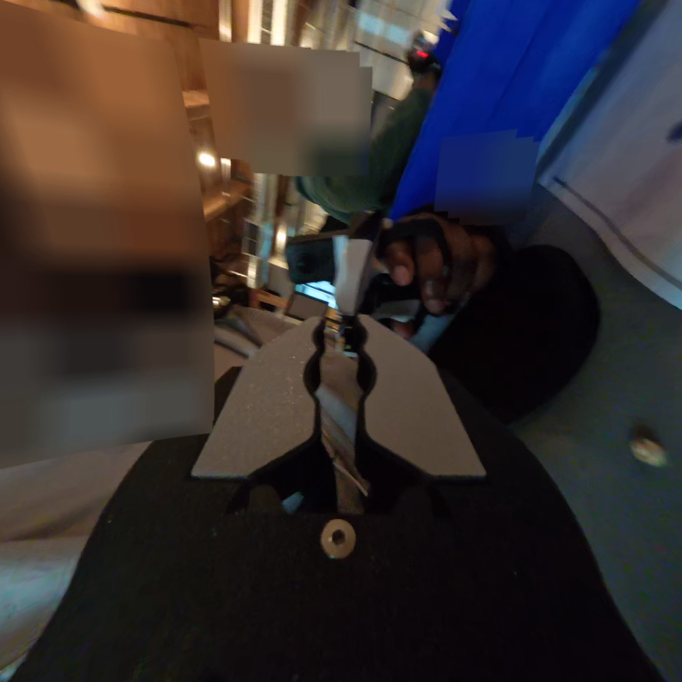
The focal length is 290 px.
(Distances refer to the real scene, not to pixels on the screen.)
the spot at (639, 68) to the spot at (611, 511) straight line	26.6 centimeters.
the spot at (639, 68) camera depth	18.4 centimeters.
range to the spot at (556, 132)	25.7 centimeters.
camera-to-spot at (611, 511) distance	11.4 centimeters.
